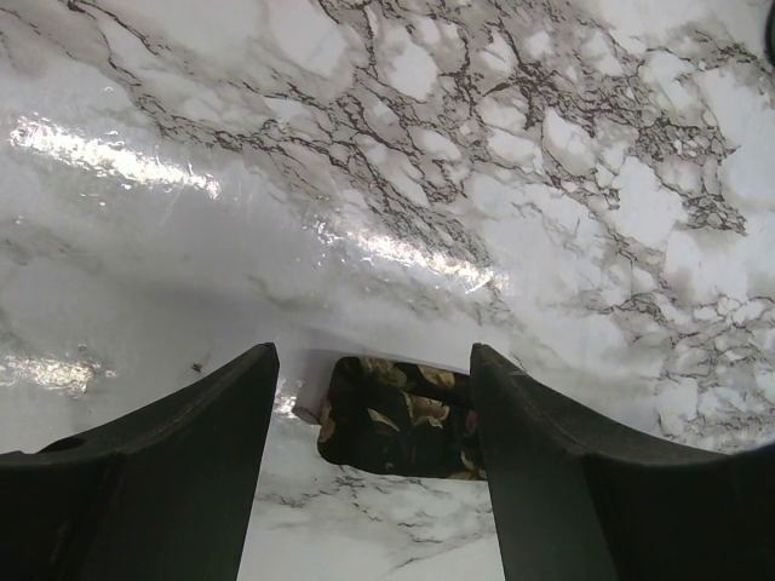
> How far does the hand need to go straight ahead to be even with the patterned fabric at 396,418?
around 1.2 cm
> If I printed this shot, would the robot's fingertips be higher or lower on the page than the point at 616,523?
higher
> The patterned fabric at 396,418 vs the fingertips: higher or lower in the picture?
lower
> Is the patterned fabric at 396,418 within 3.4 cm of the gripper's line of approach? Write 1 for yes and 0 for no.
0
